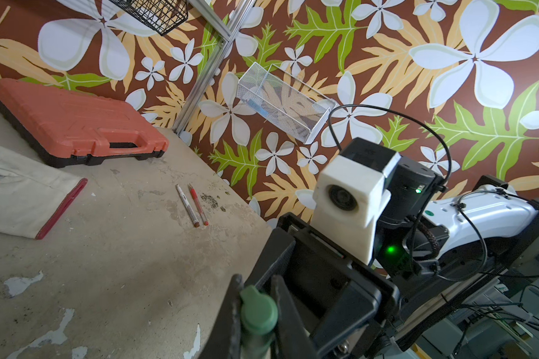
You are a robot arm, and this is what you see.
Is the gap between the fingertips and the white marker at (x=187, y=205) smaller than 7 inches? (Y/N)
N.
